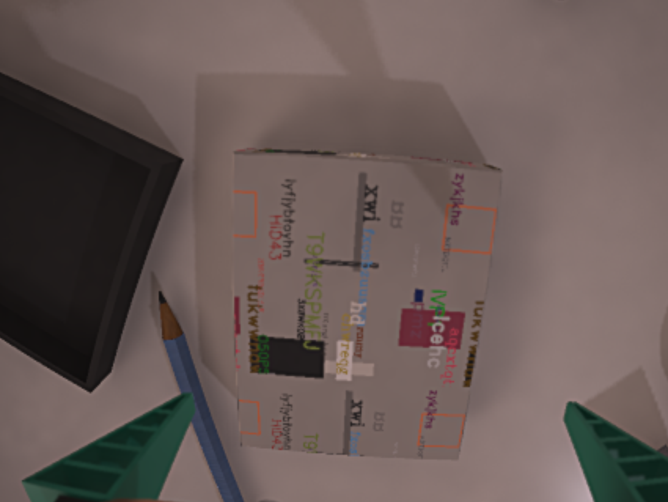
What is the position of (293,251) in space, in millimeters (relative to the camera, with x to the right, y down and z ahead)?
(-13, 0, 159)

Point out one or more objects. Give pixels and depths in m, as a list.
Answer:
- tray [24, 211]: 0.184 m
- pencil [203, 411]: 0.194 m
- box [359, 299]: 0.161 m

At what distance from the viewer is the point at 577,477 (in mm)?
199

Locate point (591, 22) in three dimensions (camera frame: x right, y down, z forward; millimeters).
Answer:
(89, -83, 152)

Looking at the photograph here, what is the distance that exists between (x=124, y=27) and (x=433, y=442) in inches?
7.51

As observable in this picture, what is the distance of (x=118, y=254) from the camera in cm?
18.5

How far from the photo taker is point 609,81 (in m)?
0.16

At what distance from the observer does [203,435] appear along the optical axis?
0.20 m

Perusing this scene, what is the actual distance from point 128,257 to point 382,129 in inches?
3.85

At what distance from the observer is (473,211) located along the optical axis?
151 millimetres

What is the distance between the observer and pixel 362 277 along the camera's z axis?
0.522 ft

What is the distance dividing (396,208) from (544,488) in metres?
0.15

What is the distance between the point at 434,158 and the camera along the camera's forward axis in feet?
0.56

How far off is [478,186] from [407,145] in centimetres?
3.2

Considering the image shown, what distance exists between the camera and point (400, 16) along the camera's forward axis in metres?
0.16
